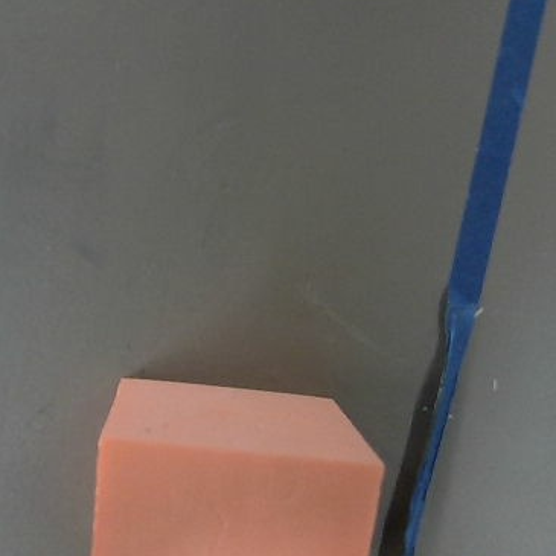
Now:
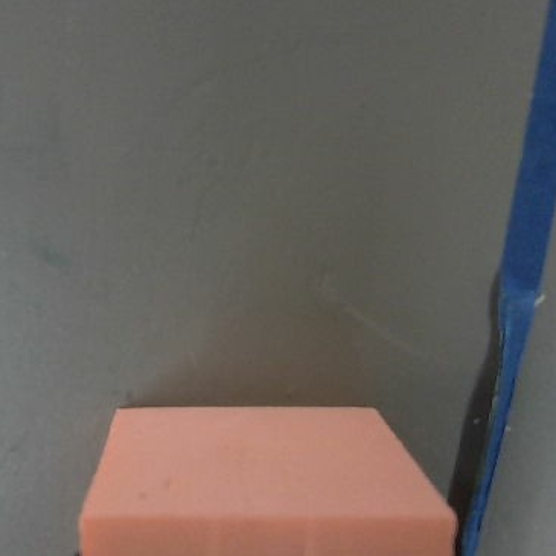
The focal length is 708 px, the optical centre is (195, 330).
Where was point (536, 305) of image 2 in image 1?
[476, 316]
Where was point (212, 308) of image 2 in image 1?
[215, 303]
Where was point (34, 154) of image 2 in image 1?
[80, 169]
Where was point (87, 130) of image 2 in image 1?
[124, 152]
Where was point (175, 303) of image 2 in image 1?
[186, 297]
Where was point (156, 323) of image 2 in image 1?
[168, 312]
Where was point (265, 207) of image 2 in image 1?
[263, 224]
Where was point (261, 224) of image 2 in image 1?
[259, 237]
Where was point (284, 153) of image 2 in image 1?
[280, 181]
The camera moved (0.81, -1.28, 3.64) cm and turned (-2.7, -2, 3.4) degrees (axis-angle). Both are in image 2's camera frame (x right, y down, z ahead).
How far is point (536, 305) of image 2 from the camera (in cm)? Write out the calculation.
Same point in image 1: (476, 316)
Lens distortion: small
Without the rotation = (476, 316) rotated by (2.7, 2, -3.4) degrees = (503, 264)
Disparity in y = 264 - 305 = -41 px
Pixels from centre = 264 - 330 = -66 px
Depth = (focal length * move down - pixels from centre * move ahead) / disparity = (708 * (-1.28) - (-66) * 3.64) / (-41) = (-906.24 - (-240.24)) / (-41) = -666 / (-41) = 16.2 cm
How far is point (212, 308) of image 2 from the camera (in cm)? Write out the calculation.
Same point in image 1: (215, 303)
Lens distortion: small
Without the rotation = (215, 303) rotated by (2.7, 2, -3.4) degrees = (237, 268)
Disparity in y = 268 - 308 = -40 px
Pixels from centre = 268 - 330 = -62 px
Depth = (focal length * move down - pixels from centre * move ahead) / disparity = (708 * (-1.28) - (-62) * 3.64) / (-40) = (-906.24 - (-225.68)) / (-40) = -680.56 / (-40) = 17.0 cm
